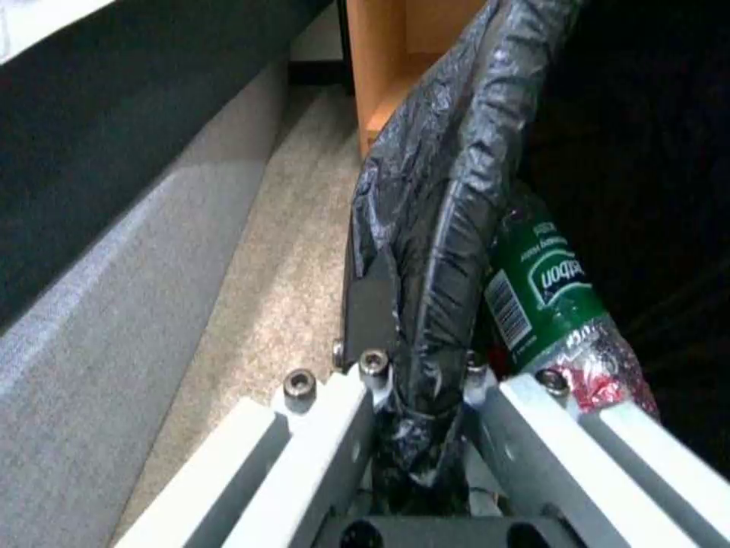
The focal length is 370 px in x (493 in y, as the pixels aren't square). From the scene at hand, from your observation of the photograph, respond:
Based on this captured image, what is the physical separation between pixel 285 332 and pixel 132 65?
27.6 centimetres

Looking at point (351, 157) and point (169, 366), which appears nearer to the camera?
point (169, 366)

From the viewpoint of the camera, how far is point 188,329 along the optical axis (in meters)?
0.462

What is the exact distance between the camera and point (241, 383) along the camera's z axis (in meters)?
0.450

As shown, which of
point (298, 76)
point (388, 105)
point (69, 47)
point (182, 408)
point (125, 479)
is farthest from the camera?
point (298, 76)

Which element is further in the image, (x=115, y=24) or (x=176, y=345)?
(x=176, y=345)

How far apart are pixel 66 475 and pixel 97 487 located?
3.8cm

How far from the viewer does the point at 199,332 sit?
49.0 cm

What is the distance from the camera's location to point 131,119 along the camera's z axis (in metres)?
0.339

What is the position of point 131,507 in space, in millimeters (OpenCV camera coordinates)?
(-232, 175, 368)

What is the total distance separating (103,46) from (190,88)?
4.43 inches

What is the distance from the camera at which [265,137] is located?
730mm

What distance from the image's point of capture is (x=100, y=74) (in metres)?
0.297

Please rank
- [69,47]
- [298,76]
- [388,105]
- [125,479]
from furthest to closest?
[298,76] > [388,105] > [125,479] > [69,47]

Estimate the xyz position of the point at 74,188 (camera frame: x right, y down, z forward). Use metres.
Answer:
(-0.235, -0.052, 0.299)

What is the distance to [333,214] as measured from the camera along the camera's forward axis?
0.641 m

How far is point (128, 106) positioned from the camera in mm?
331

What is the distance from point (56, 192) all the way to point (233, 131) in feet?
1.042

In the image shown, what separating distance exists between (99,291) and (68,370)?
5.5 cm

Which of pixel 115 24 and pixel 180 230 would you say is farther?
pixel 180 230

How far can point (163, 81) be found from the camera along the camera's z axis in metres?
0.365

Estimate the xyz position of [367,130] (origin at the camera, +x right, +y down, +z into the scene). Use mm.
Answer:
(7, -189, 657)

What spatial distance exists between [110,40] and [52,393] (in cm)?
21.3
